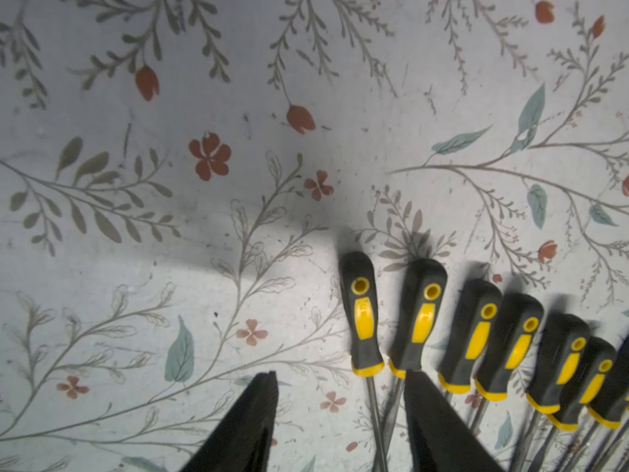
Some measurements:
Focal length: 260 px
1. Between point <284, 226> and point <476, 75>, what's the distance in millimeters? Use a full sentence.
Between point <284, 226> and point <476, 75>, the distance is 101 millimetres.
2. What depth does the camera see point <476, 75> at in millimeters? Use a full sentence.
From the look of it, point <476, 75> is 105 millimetres from the camera.
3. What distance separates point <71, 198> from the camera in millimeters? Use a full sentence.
The camera's distance to point <71, 198> comes out to 110 millimetres.
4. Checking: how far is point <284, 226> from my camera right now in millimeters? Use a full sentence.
The image puts point <284, 226> at a depth of 118 millimetres.
